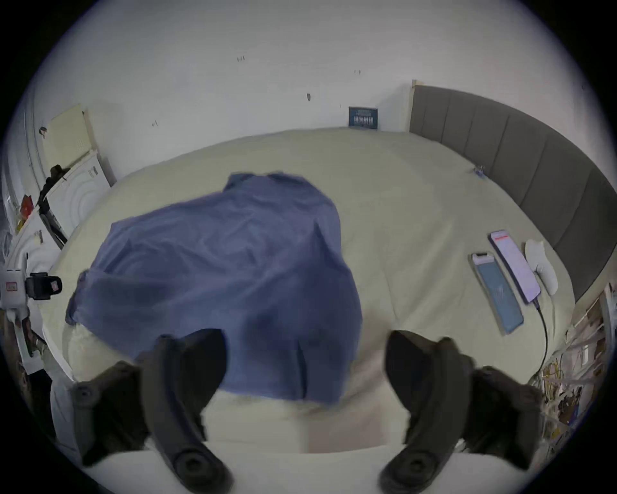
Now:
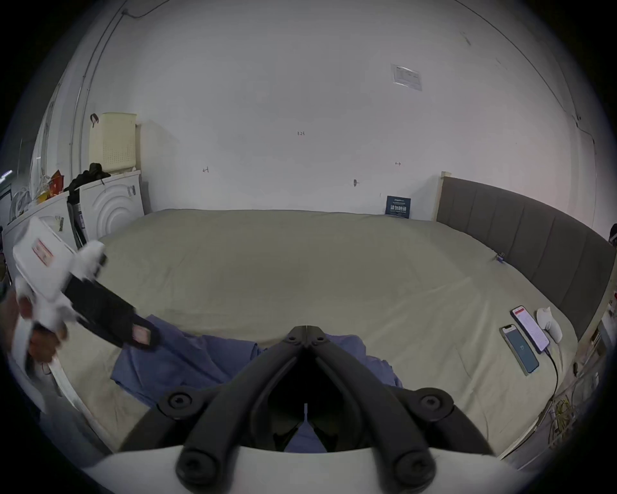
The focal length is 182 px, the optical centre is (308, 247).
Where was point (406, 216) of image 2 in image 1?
[373, 127]
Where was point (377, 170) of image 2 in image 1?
[333, 81]
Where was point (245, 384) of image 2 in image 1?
on the gripper
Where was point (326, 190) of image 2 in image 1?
[277, 110]
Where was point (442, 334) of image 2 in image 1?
[368, 255]
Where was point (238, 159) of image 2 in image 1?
[182, 102]
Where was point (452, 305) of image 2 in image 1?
[396, 218]
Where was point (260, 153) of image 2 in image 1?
[202, 90]
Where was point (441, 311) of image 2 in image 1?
[374, 225]
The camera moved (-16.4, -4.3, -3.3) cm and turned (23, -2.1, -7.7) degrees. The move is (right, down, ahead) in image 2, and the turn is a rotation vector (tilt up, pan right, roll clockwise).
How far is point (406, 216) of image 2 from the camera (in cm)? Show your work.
In image 1: (373, 127)
Lens distortion: too large to triangulate
Depth: about 111.0 cm
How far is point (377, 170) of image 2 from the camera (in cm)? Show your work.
In image 1: (333, 81)
Lens distortion: too large to triangulate
Depth: about 100.7 cm
